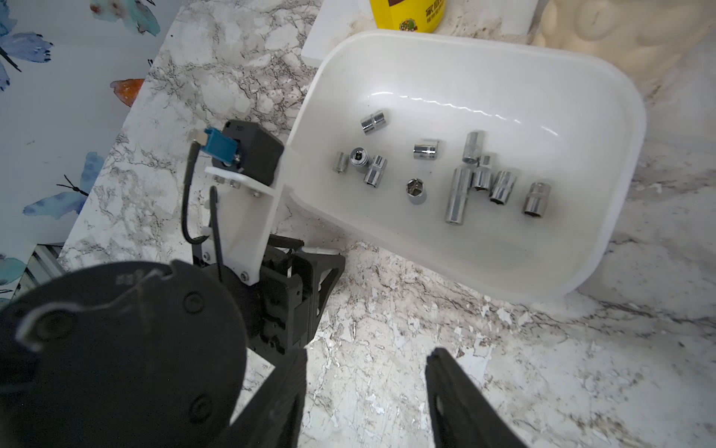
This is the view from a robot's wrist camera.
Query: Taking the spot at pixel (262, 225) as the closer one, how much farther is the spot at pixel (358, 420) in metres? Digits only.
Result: 0.075
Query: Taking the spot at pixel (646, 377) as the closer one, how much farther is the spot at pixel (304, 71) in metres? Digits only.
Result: 0.152
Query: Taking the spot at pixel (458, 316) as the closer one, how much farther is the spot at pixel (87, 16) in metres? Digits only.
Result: 0.199
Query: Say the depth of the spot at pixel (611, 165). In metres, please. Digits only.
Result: 0.159
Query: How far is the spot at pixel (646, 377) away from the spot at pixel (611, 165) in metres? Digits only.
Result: 0.145
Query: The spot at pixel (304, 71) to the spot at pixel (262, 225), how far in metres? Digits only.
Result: 0.252
